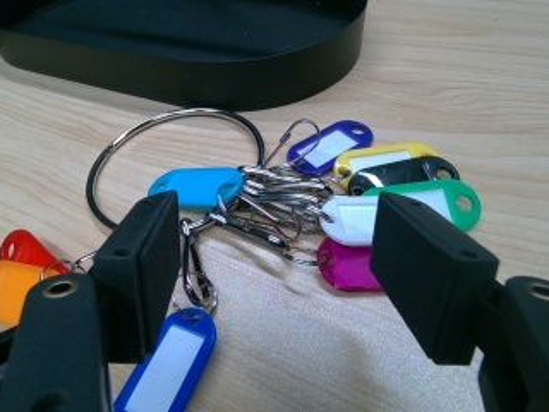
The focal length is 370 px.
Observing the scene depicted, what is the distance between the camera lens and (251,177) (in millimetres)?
157

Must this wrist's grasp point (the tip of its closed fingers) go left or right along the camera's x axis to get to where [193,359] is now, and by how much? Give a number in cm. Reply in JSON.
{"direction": "left", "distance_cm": 2.5}

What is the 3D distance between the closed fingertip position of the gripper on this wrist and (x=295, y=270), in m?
0.03

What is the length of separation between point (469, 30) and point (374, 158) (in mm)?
156

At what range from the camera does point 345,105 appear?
20.4 cm

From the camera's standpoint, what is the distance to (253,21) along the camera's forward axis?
0.28 m

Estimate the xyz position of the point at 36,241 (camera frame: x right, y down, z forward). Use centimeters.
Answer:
(-9.1, 1.4, 13.6)

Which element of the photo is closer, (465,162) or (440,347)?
(440,347)

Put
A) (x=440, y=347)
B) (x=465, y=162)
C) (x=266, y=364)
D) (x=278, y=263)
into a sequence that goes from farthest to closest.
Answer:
(x=465, y=162)
(x=278, y=263)
(x=266, y=364)
(x=440, y=347)

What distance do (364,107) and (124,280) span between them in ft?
0.55

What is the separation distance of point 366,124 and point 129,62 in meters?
0.13

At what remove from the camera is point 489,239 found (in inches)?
5.72

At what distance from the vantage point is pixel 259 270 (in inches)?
5.46

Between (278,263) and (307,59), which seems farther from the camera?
(307,59)

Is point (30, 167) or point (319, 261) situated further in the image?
point (30, 167)

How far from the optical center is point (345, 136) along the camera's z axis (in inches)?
7.16

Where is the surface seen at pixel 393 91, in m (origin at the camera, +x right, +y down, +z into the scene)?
(0.065, -0.063, 0.211)

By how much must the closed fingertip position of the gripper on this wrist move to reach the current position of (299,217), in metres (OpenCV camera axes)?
(0.009, -0.004, 0.034)

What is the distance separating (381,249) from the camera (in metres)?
0.10

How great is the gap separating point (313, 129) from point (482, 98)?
9.2 centimetres

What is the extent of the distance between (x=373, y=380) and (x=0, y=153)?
21.2 cm

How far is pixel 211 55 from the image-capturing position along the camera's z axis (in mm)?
247

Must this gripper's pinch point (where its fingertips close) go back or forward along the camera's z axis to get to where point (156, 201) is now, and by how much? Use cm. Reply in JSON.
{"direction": "back", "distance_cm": 2.0}

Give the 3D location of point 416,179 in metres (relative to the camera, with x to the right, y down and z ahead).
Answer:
(0.057, -0.011, 0.154)

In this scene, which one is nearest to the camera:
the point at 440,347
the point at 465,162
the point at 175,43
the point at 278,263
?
the point at 440,347

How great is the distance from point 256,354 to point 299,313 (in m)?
0.02

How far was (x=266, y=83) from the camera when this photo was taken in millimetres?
193
